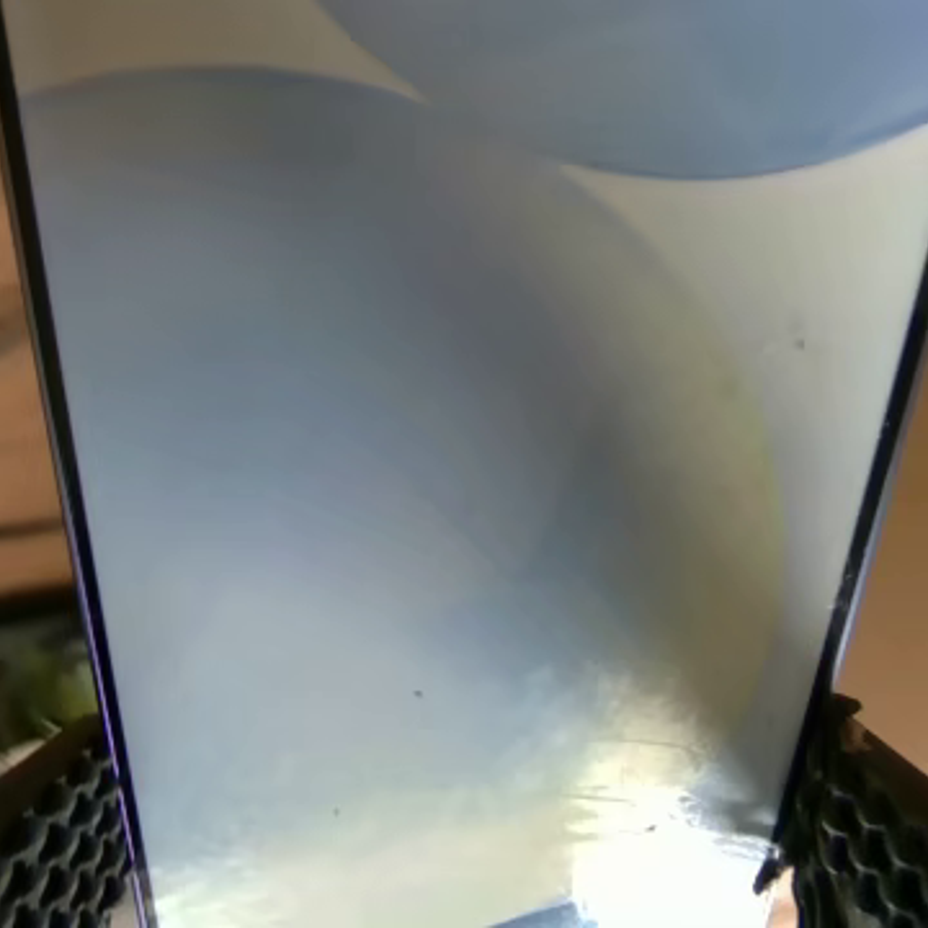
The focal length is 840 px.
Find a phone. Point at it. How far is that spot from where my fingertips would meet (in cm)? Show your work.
Where the fingertips would meet: at (427, 762), depth ≈ 9.5 cm
Phone: at (488, 261), depth ≈ 6.6 cm
Ahead = object depth − fingertip depth = 6.6 − 9.5 = -2.9 cm
Right of the fingertips ≈ 0.5 cm
Down from the fingertips ≈ -5.0 cm
Total distance = √(ahead² + right² + down²) = √((-2.9)² + 0.5² + (-5.0)²) = 5.8 cm
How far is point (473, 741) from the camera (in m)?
0.084
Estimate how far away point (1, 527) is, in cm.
34.7
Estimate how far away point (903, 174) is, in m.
0.063
